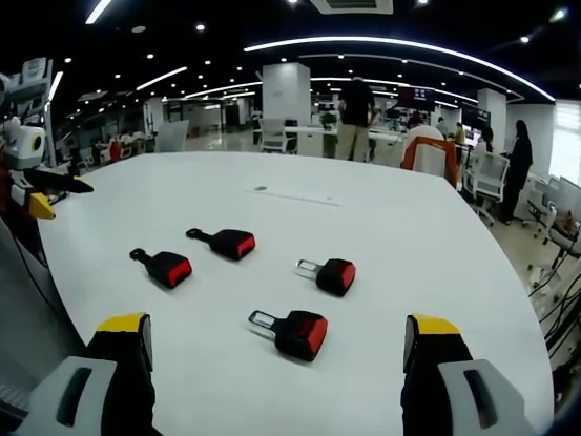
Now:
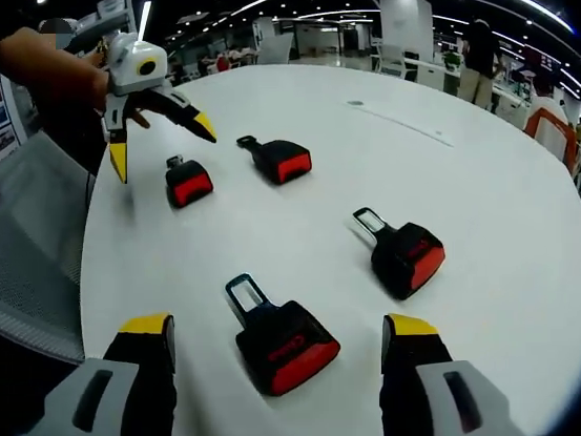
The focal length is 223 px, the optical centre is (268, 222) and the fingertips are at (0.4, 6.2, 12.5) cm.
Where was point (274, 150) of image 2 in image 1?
[227, 237]
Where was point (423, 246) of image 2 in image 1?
[342, 266]
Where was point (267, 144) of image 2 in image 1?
[217, 234]
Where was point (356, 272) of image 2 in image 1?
[309, 292]
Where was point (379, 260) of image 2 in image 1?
[321, 280]
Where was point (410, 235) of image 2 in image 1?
[332, 264]
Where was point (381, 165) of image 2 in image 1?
[298, 233]
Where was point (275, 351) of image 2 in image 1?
[301, 330]
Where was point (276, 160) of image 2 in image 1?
[234, 243]
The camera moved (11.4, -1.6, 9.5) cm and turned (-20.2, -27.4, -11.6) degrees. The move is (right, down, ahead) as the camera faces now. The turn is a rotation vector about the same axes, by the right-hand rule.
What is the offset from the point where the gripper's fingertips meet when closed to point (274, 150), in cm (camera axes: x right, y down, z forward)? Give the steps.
Match in image 1: (227, 237)
Lens distortion: small
Corrected for the turn = (227, 237) rotated by (20.2, 27.4, 11.6) degrees = (343, 157)
Shift in x = 343 − 274 = 69 px
Pixels from centre = 343 − 268 = 75 px
Depth = (focal length × move right − pixels from centre × move ahead) ÷ shift = (223 × 11.4 − 75 × 9.5) ÷ 69 = (2542.2 − 712.5) ÷ 69 = 1829.7 ÷ 69 = 26.5 cm
Right of the camera ≈ 0.7 cm
Down from the camera ≈ -8.8 cm
Offset = (right, down, depth) − fingertips = (0.7, -8.8, 26.5) − (0.4, 6.2, 12.5) = (0.3, -15.0, 14.0) cm
Between the fingers? no
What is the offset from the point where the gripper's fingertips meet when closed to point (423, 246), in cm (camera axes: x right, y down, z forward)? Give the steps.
Match in image 1: (342, 266)
Lens distortion: too large to triangulate
Depth ≈ 13.3 cm
Right of the camera ≈ 11.3 cm
Down from the camera ≈ 1.8 cm
Offset = (right, down, depth) − fingertips = (11.3, 1.8, 13.3) − (0.4, 6.2, 12.5) = (10.9, -4.4, 0.8) cm
Between the fingers? no
